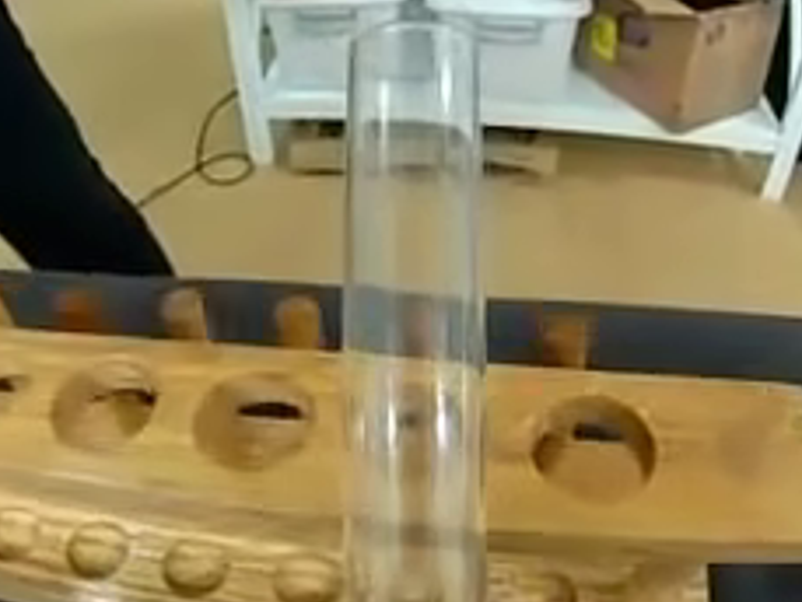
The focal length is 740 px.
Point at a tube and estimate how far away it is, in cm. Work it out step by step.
Pixel: (411, 327)
Opposite edges: (351, 579), (485, 579)
Apparent size = 485 − 351 = 134 px
True size ≈ 1.9 cm
Distance from the camera = focal length × true size ÷ apparent size = 740 × 1.9 ÷ 134 = 10.5 cm
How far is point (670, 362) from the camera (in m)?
0.248
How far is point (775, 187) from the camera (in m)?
1.481
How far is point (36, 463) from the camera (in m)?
0.121
